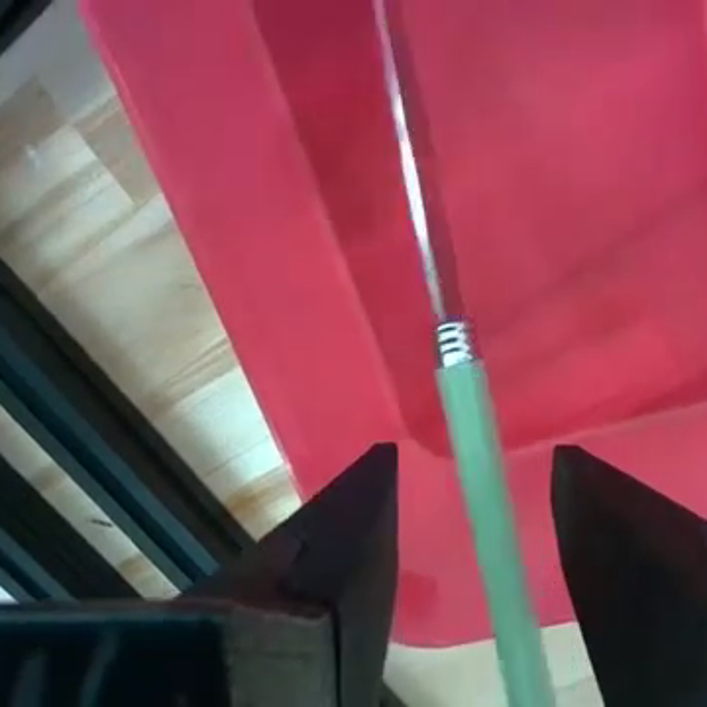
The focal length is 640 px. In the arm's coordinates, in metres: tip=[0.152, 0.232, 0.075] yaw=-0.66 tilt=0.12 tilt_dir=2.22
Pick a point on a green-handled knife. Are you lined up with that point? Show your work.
Green-handled knife: at (462, 401)
Going straight down, the gripper lands at: (481, 434)
Offset right in the image: about -0.004 m
Offset up in the image: about 0.006 m
Image right, in the arm's axes = (cos(yaw), sin(yaw)) = (cos(-0.66), sin(-0.66)) = (0.790, -0.613)
Image up, in the arm's axes = (-sin(yaw), cos(yaw)) = (0.613, 0.790)
Move = offset right * image right + offset up * image up = -0.004 * (0.790, -0.613) + 0.006 * (0.613, 0.790) = (0.001, 0.007) m
New position = tip + move = (0.152, 0.232) + (0.001, 0.007) = (0.153, 0.239) m
Distance to move = sqrt(0.001^2 + 0.007^2) = 0.007 m
Lined up (within 0.02 m)? 0.007 < 0.02, so yes
